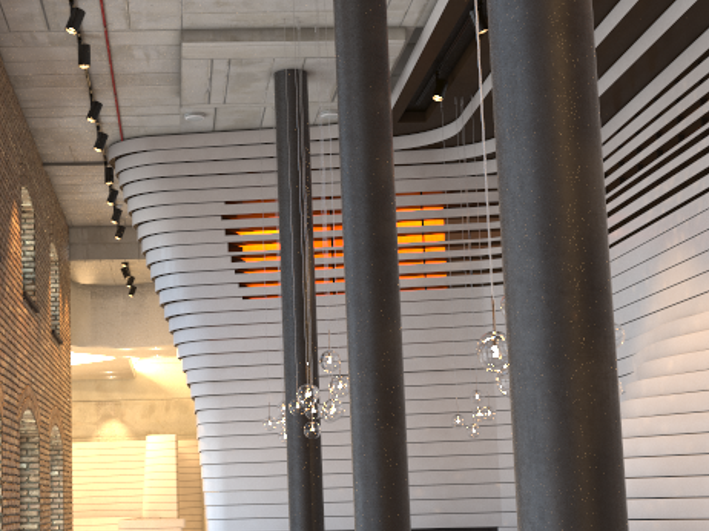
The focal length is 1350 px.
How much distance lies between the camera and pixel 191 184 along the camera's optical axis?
1779 cm

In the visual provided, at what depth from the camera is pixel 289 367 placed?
14426mm

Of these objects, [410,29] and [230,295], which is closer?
[410,29]

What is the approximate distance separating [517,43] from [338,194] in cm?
1290

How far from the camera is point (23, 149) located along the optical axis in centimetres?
1652

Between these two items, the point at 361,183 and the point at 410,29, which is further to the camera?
the point at 410,29

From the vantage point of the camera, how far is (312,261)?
14.7 meters

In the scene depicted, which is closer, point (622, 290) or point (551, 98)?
point (551, 98)

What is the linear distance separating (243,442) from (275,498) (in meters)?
0.83

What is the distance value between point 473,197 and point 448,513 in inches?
162

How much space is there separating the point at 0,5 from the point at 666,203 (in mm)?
6694

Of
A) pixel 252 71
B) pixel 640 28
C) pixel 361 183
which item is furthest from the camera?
pixel 252 71

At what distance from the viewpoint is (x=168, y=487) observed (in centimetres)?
3213

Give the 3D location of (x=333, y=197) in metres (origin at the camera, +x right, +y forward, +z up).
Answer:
(-0.28, 17.88, 0.90)

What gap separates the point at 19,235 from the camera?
15.8m

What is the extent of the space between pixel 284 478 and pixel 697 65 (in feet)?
25.0

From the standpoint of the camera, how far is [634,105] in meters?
14.6

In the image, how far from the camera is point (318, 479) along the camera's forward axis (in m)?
14.3

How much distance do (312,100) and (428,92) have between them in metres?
1.41

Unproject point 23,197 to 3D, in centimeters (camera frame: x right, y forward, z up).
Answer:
(-426, 1718, 88)

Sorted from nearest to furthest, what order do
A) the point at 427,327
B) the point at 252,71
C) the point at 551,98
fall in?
the point at 551,98 < the point at 252,71 < the point at 427,327

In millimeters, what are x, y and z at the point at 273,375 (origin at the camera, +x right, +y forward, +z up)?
(-1055, 17598, -1433)

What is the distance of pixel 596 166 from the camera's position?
487cm
